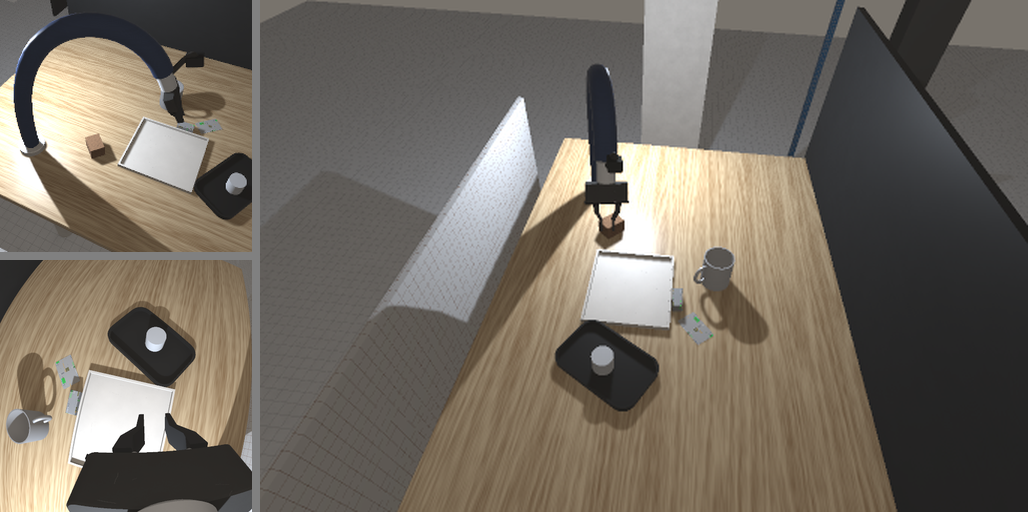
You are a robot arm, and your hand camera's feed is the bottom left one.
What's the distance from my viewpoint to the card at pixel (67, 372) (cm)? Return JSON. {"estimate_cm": 44.0}
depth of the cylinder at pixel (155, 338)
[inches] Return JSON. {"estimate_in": 15.5}
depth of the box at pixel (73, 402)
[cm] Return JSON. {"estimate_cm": 39.8}
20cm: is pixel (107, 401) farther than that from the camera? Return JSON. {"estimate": true}
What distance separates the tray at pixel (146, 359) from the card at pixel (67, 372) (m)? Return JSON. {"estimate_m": 0.222}
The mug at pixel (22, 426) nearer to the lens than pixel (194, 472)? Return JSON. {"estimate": false}
